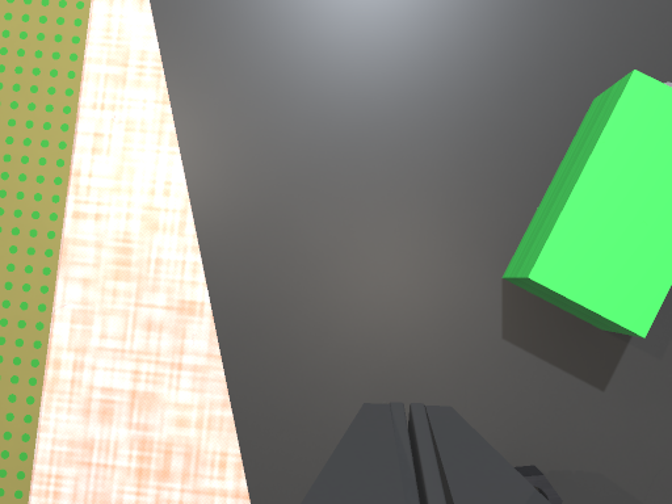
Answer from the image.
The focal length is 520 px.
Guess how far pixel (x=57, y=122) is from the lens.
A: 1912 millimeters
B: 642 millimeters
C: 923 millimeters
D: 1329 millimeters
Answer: C
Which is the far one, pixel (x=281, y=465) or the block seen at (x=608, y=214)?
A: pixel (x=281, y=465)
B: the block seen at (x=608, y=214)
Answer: A
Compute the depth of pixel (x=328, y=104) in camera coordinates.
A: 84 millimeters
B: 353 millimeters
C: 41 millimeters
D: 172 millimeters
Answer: D
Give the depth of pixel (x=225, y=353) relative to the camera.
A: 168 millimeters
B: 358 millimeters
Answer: A
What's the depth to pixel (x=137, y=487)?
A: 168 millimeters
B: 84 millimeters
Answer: A
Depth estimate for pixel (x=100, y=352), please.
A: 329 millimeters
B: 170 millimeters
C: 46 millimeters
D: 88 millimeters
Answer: B
